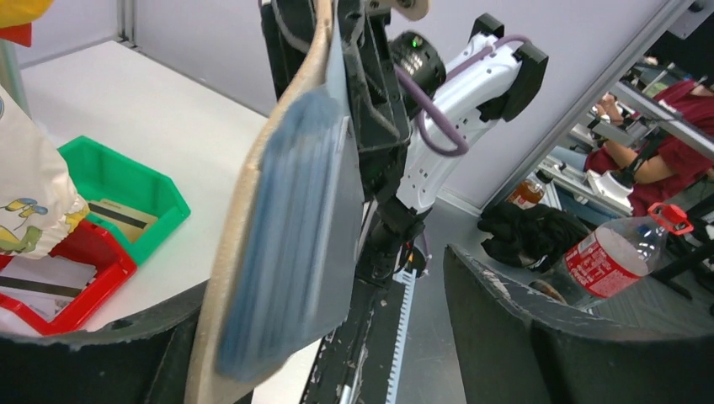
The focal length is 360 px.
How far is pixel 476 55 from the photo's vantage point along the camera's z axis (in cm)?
39.7

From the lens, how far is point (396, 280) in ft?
2.237

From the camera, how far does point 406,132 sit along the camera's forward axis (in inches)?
8.03

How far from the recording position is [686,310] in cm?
284.3

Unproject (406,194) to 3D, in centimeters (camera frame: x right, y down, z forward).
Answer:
(7.0, -1.5, 58.9)

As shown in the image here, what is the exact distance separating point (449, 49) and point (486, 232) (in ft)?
1.460

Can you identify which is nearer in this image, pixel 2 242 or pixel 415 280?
pixel 2 242

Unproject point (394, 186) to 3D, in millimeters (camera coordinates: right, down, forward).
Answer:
(30, -16, 354)

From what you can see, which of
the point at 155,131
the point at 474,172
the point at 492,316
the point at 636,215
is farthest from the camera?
the point at 636,215

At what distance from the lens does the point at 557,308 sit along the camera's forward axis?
8.2 cm

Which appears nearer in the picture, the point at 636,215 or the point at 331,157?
the point at 331,157

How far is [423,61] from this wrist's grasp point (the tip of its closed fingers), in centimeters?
20.2

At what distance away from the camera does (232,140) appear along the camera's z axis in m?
0.765

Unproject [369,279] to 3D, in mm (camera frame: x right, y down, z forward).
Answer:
(11, 135, 650)

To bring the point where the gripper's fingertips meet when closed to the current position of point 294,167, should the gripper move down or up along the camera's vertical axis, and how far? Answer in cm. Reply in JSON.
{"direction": "up", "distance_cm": 2.7}

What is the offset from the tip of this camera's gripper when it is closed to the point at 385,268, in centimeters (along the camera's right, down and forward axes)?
(4.3, 10.3, 52.5)

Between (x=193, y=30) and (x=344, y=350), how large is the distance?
80.7 cm

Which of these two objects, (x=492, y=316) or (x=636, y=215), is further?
(x=636, y=215)

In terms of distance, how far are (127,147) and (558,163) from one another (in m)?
1.417

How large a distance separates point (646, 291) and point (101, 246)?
3509mm

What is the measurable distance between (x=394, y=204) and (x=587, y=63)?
50.2 centimetres

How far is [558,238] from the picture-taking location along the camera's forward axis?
34.14 inches

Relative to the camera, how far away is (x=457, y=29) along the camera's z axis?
741 millimetres

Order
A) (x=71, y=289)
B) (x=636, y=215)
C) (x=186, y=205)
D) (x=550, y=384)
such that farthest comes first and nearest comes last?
(x=636, y=215), (x=186, y=205), (x=71, y=289), (x=550, y=384)

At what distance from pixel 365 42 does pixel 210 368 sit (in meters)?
0.184

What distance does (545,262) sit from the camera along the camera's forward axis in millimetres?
859

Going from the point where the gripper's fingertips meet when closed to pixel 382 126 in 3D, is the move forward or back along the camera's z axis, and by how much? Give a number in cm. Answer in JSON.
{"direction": "forward", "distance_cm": 3.8}
